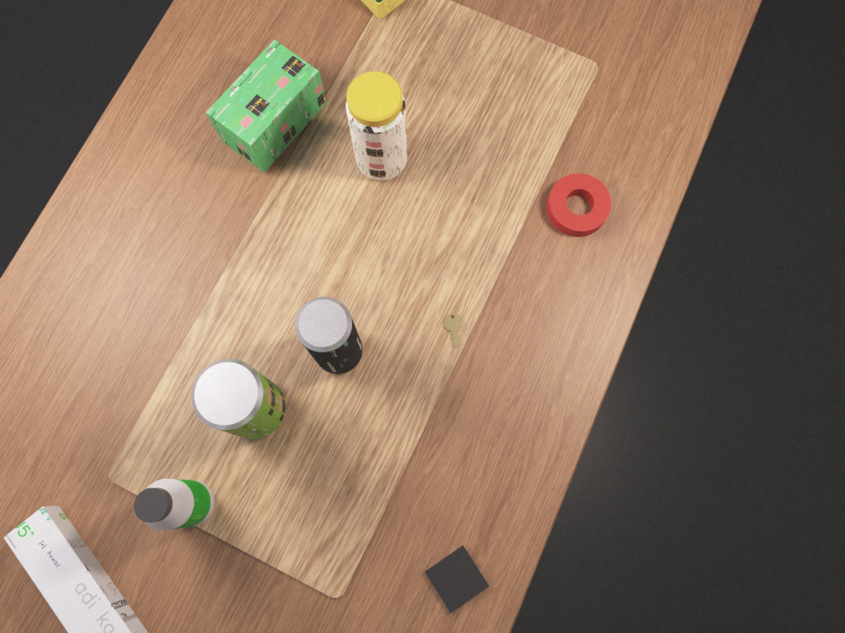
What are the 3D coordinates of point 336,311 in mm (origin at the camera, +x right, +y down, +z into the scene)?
(-80, -5, 669)

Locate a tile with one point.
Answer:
(456, 579)

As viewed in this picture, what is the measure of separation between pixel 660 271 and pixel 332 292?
0.968 m

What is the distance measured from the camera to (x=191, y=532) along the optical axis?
2.470 feet

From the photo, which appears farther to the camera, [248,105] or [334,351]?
[248,105]

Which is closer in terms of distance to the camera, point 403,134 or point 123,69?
point 403,134

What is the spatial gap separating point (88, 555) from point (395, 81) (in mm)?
570

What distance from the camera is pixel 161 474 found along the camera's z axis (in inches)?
30.09

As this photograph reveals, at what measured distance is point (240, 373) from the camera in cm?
66.7

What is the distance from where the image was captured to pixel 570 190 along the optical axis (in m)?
0.825

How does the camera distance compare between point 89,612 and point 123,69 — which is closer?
point 89,612

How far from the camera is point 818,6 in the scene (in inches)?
67.54

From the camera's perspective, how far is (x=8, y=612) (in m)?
0.734

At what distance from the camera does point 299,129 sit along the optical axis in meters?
0.851

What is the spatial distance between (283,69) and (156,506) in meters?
0.478

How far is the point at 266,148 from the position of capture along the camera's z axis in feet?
2.670

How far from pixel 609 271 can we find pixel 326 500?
40.2 cm

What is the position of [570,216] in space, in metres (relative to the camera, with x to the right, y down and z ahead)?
(0.167, -0.113, 0.817)
